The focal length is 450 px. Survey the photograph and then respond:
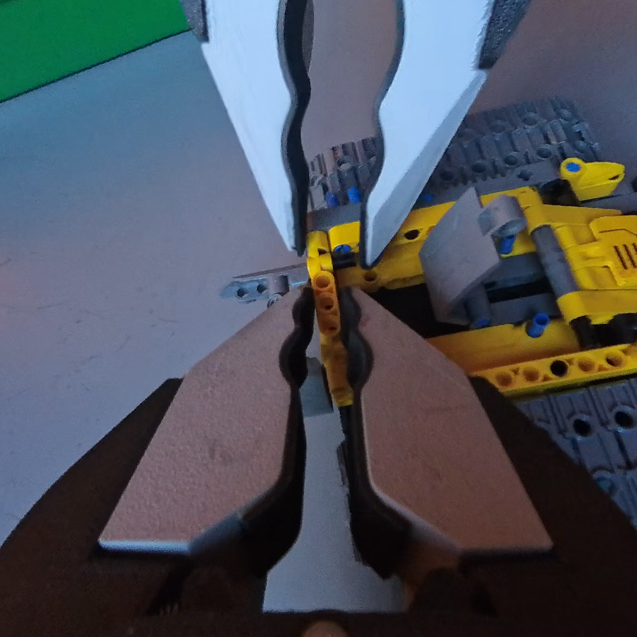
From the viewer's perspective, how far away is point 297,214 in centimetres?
14.2

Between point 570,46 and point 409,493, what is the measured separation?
0.286 metres

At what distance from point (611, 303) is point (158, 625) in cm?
13.9

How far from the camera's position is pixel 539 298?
0.148 metres

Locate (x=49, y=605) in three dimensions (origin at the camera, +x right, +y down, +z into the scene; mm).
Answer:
(-34, 36, 57)

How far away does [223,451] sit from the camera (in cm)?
7.8

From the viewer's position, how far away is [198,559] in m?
0.063

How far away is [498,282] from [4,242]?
25.4 cm

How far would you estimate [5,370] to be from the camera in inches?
8.66

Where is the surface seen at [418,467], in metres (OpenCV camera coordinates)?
(0.017, 0.025, 0.075)

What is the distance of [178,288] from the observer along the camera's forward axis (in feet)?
0.742

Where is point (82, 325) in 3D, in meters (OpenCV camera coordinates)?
(-0.114, 0.004, 0.224)

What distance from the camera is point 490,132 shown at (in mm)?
175

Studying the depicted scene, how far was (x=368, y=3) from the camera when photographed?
0.967 ft

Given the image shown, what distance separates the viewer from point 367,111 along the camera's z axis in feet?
0.842
